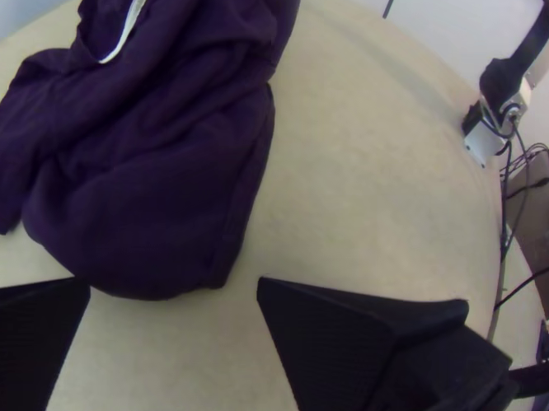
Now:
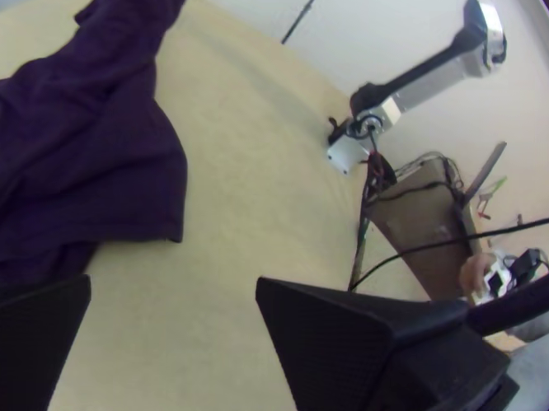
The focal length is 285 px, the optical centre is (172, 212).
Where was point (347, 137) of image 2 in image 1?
[482, 124]
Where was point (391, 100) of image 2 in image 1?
[524, 79]
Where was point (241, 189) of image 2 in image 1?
[396, 187]
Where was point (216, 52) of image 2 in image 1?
[329, 26]
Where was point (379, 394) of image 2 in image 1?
on the gripper
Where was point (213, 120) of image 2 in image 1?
[351, 100]
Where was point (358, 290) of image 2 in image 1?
[501, 312]
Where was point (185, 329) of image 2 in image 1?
hidden
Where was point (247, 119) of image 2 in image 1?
[385, 101]
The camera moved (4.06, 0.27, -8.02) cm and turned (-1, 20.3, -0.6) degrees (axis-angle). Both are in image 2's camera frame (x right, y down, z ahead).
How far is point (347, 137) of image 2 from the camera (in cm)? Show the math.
Same point in image 1: (482, 124)
Lens distortion: too large to triangulate
Estimated depth ≈ 39.6 cm
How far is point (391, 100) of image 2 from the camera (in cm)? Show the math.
Same point in image 1: (524, 79)
Lens distortion: too large to triangulate
Estimated depth ≈ 29.8 cm
